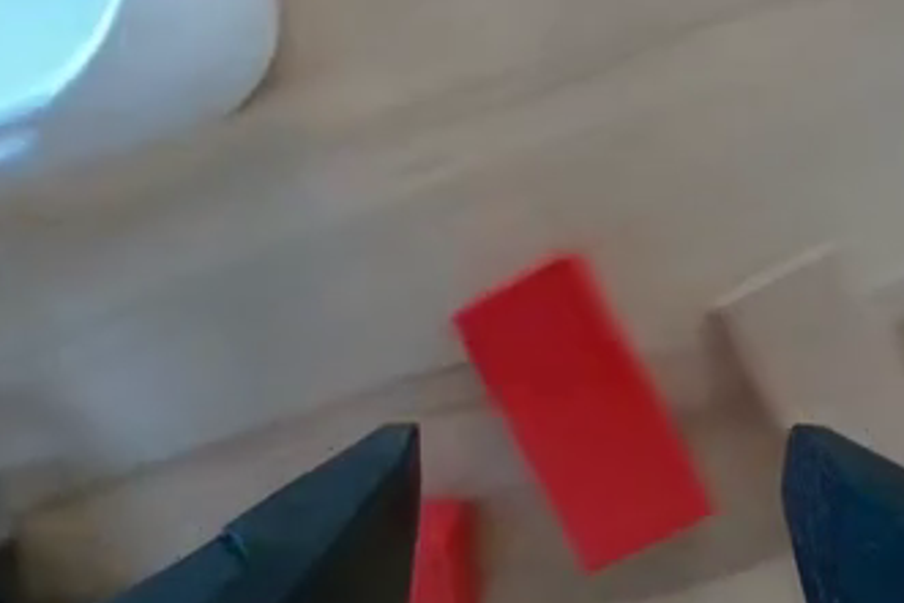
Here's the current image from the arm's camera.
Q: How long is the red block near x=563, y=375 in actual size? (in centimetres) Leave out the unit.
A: 6.2
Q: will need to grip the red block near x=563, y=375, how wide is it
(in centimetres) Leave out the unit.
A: 3.0
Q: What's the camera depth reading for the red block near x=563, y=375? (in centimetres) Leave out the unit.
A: 18.2
